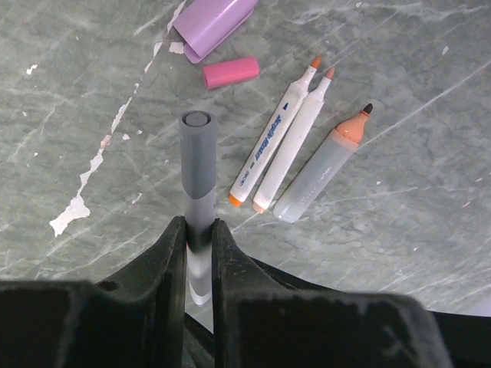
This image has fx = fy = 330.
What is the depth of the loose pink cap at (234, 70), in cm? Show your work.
Real size ≈ 3.1 cm
Endpoints: (204, 78), (258, 65)
Apparent size = √((258 - 204)² + (78 - 65)²) = 56 px
Distance = focal length × real size / apparent size = 330 × 3.1 / 56 = 18.3 cm
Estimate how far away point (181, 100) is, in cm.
19.4
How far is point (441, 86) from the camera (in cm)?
23.4
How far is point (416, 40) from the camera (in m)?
0.207
